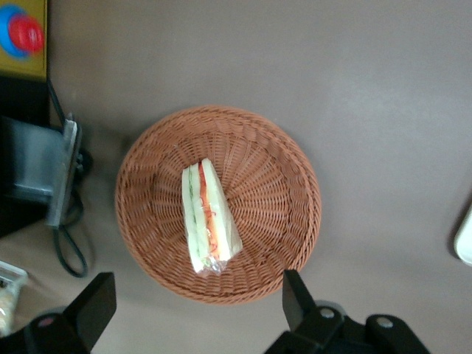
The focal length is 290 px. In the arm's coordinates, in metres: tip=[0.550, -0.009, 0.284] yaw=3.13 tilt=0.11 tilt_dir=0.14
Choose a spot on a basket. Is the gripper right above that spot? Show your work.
Basket: pixel (273, 221)
Going straight down, the gripper lands at: (248, 183)
Offset right in the image ≈ 0.038 m
Offset up in the image ≈ -0.061 m
Image right, in the arm's axes = (cos(yaw), sin(yaw)) = (cos(3.13), sin(3.13)) = (-1.000, 0.012)
Image up, in the arm's axes = (-sin(yaw), cos(yaw)) = (-0.012, -1.000)
Move = offset right × image right + offset up × image up = 0.038 × (-1.000, 0.012) + (-0.061) × (-0.012, -1.000) = (-0.037, 0.061) m
New position = tip + move = (0.550, -0.009) + (-0.037, 0.061) = (0.513, 0.052) m
Distance to move = √((-0.037)² + 0.061²) = 0.071 m
Lined up (within 0.02 m)? 0.071 ≥ 0.02, so no
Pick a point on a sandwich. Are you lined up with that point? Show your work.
Sandwich: pixel (206, 218)
Going straight down, the gripper lands at: (248, 183)
Offset right in the image ≈ -0.048 m
Offset up in the image ≈ -0.032 m
Image right, in the arm's axes = (cos(yaw), sin(yaw)) = (cos(3.13), sin(3.13)) = (-1.000, 0.012)
Image up, in the arm's axes = (-sin(yaw), cos(yaw)) = (-0.012, -1.000)
Move = offset right × image right + offset up × image up = -0.048 × (-1.000, 0.012) + (-0.032) × (-0.012, -1.000) = (0.048, 0.031) m
New position = tip + move = (0.550, -0.009) + (0.048, 0.031) = (0.598, 0.022) m
Distance to move = √(0.048² + 0.031²) = 0.057 m
Lined up (within 0.02 m)? 0.057 ≥ 0.02, so no
